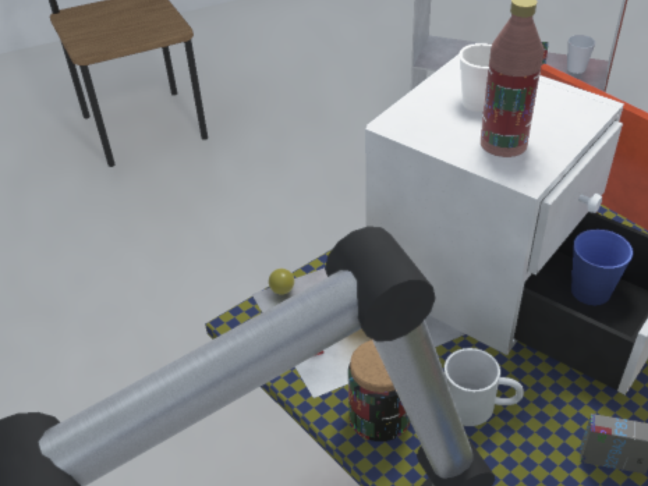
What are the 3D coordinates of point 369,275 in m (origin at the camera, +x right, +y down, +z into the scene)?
(0.036, 0.025, 0.614)

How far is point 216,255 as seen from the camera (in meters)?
2.71

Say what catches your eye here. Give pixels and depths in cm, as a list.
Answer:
- cup (601, 252): 123.5 cm
- box (619, 443): 98.8 cm
- bottle (512, 82): 97.2 cm

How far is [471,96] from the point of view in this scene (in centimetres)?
111.3

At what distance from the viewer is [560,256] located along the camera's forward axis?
1311 millimetres

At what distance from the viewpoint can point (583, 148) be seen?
41.55 inches

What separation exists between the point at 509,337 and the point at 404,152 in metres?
0.32

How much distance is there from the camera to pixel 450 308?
3.949 ft

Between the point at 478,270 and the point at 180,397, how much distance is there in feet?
2.08

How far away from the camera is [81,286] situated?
103.28 inches

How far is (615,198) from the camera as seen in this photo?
152.8 centimetres

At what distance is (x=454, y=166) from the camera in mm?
1036

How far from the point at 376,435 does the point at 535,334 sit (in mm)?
288

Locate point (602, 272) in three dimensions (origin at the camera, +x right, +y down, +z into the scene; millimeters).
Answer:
(419, 44, 1161)
